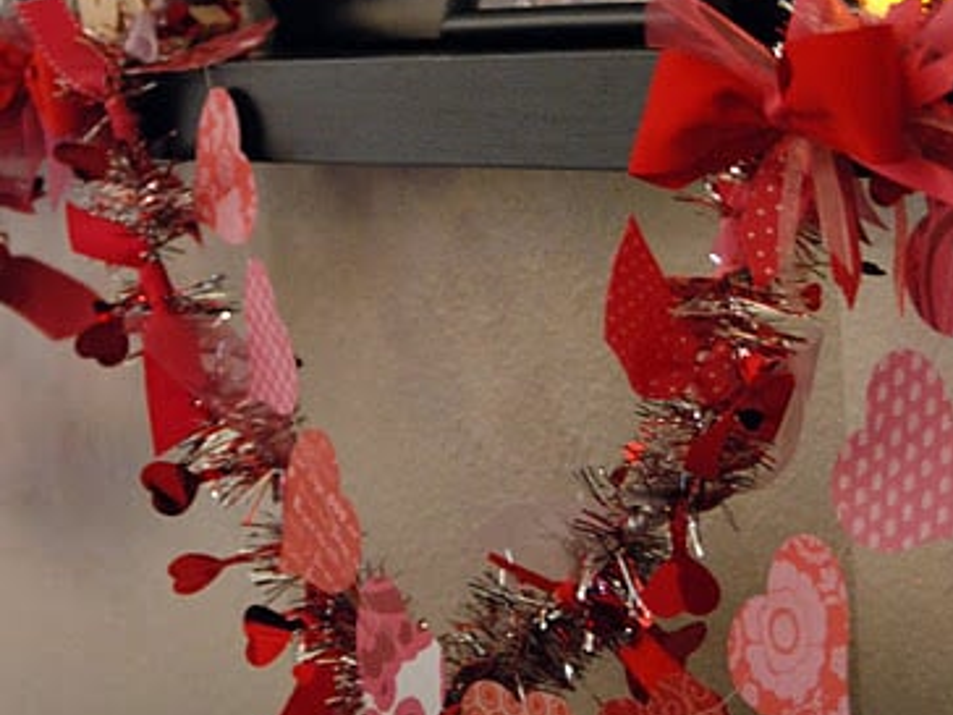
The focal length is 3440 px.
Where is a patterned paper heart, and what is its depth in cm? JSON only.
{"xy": [794, 640], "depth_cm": 130.7}
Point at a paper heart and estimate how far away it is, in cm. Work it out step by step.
Position in the image: (904, 462)
Edge pixels: (899, 548), (907, 349)
Apparent span = sqrt((907 - 899)^2 + (548 - 349)^2) = 199 px
Real span ≈ 7.3 cm
Distance = focal length * real span / apparent span = 3440 * 7.3 / 199 = 126.2 cm
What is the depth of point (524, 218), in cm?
159.7
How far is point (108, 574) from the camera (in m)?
1.862
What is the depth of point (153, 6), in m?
1.612
